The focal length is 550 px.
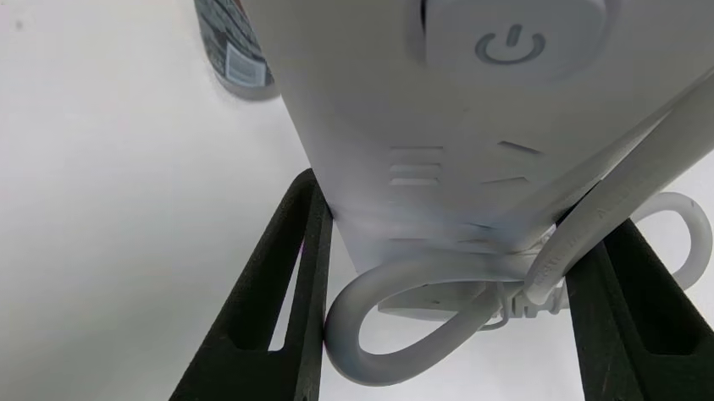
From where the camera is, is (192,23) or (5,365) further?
(192,23)

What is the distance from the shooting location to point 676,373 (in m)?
0.08

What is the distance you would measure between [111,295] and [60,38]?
0.487ft

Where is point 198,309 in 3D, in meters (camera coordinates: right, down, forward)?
(-0.087, 0.060, 0.308)

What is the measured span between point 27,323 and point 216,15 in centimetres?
18.9

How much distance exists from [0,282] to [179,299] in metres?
0.09

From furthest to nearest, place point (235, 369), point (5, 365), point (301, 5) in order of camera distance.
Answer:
point (5, 365) → point (235, 369) → point (301, 5)

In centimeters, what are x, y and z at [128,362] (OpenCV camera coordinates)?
(-12.1, 8.7, 30.0)

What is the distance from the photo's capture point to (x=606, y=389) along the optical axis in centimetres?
8.9

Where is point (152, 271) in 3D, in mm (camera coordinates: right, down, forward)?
(-111, 39, 309)

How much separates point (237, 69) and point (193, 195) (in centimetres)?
7.9

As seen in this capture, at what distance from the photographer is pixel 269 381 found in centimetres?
8.2

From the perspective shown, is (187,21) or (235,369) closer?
(235,369)

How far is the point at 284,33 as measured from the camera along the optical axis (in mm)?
68

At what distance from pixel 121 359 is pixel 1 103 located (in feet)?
0.51

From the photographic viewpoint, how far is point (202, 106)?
0.33 m

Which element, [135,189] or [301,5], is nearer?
[301,5]

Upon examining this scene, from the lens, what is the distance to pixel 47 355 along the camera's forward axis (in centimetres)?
29.6

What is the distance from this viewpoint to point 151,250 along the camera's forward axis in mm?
310

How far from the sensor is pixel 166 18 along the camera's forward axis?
1.083 ft

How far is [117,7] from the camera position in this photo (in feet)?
1.07

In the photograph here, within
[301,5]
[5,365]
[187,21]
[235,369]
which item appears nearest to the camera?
[301,5]

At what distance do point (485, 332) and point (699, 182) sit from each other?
18.5 centimetres
